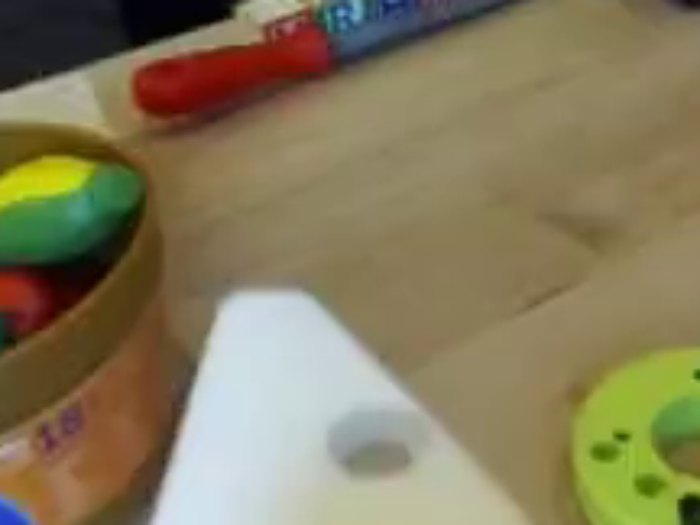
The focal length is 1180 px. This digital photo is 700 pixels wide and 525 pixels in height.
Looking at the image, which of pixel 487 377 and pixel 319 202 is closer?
pixel 487 377

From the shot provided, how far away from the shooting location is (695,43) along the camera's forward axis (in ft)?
2.05

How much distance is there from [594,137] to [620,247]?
88 mm

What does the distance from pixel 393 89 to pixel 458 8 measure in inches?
3.44

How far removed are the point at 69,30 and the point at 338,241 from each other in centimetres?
233.6

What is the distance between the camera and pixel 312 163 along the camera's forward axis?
0.57 m

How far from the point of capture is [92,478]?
373 millimetres

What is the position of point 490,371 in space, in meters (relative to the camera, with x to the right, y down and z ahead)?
(0.053, 0.040, 0.444)

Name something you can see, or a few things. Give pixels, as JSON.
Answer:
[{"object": "plain white holder", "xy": [309, 494]}]

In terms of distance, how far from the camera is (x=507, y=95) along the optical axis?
604mm

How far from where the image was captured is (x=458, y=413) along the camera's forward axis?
0.43m

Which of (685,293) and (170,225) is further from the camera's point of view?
(170,225)

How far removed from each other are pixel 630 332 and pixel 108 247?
7.66 inches

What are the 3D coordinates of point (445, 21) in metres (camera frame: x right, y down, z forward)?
(0.055, -0.138, 0.668)

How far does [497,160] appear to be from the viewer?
55.5 cm

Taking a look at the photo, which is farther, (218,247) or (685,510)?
(218,247)

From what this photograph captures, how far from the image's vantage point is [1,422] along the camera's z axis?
0.34 m

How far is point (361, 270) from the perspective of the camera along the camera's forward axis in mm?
502
